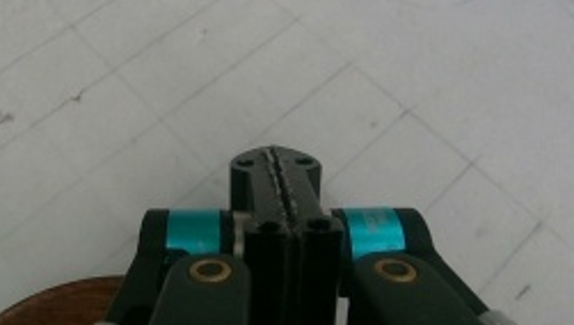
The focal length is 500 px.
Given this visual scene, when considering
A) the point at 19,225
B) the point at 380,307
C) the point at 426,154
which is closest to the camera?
the point at 380,307

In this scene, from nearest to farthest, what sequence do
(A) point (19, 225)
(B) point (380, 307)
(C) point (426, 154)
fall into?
(B) point (380, 307), (A) point (19, 225), (C) point (426, 154)

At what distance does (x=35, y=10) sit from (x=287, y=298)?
107mm

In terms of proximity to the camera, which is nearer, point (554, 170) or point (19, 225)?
point (19, 225)

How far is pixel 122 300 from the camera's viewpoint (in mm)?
68

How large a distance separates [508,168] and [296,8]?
0.068m

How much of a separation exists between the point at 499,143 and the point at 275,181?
0.067 m

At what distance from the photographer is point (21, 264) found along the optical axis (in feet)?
0.326

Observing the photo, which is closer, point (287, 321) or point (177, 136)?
point (287, 321)

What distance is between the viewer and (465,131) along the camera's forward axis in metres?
0.128

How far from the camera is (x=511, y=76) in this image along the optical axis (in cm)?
13.7

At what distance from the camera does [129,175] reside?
0.366 feet

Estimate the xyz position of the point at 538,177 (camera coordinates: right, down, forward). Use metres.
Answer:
(0.058, 0.004, 0.125)

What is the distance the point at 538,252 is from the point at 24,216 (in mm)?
114

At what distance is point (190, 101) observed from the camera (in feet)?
0.400

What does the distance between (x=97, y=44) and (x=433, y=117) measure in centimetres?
8.8

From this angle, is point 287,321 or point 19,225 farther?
point 19,225

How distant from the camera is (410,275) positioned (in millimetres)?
70

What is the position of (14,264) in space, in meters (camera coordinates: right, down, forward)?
(-0.058, 0.022, 0.099)

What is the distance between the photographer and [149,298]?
0.224 feet

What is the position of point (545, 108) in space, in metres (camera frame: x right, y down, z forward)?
(0.064, -0.013, 0.134)

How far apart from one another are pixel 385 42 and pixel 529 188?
0.050 m

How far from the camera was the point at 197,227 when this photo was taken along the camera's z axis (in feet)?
0.261
